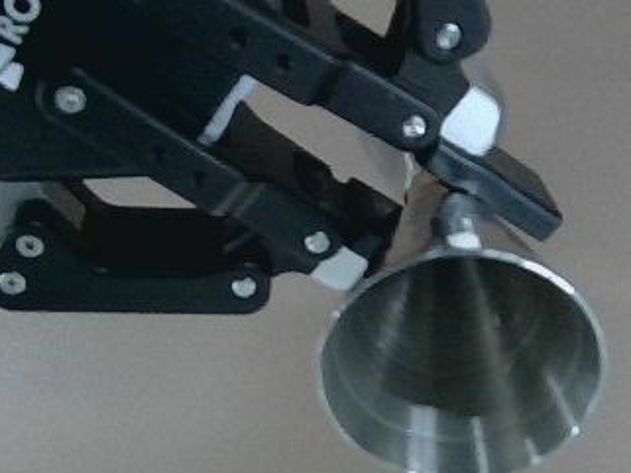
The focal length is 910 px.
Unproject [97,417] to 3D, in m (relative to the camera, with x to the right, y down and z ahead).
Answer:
(-0.101, 0.084, 0.425)

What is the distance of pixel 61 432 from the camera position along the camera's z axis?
0.430 meters

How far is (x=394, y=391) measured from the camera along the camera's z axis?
6.67 inches

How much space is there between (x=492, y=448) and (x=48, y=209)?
0.330ft

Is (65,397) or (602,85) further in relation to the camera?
(65,397)

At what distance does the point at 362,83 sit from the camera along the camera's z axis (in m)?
0.170

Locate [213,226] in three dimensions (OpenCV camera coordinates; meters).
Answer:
(-0.023, -0.002, 0.204)

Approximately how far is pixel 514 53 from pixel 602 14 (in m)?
0.037

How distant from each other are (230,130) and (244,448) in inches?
10.18

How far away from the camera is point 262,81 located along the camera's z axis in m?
0.165

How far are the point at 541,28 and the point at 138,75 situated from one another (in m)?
0.240

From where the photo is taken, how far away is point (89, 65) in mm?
165

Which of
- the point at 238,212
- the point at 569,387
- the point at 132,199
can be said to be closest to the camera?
the point at 569,387

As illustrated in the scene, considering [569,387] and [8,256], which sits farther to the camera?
[8,256]

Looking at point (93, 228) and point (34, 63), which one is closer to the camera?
point (34, 63)

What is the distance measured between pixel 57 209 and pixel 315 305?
218 mm

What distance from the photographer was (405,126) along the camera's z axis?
17.7 cm

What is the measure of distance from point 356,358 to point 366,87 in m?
0.051

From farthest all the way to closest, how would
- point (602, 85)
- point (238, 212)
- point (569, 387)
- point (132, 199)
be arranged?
point (132, 199), point (602, 85), point (238, 212), point (569, 387)

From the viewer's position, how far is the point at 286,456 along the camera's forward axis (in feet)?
1.353

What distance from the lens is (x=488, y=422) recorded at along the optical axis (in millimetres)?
166

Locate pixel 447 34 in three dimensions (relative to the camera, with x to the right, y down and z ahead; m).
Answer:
(0.024, -0.037, 0.168)

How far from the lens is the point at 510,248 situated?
146 millimetres
